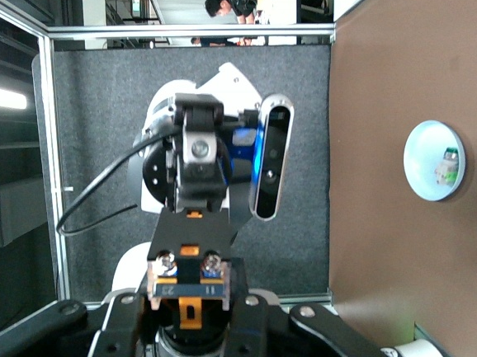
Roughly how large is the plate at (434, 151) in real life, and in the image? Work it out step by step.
True size ~ 18.4 cm
Edges: (434, 120), (434, 200)
Size in the image = 200 - 120 = 80 px
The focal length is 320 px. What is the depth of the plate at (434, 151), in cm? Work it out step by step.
Depth = focal length * true size / size in the image = 320 * 18.4 / 80 = 73.6 cm
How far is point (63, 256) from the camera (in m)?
1.368
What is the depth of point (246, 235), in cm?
144.8
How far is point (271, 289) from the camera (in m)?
1.473
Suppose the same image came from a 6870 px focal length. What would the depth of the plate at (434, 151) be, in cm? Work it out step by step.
Depth = focal length * true size / size in the image = 6870 * 18.4 / 80 = 1580.1 cm
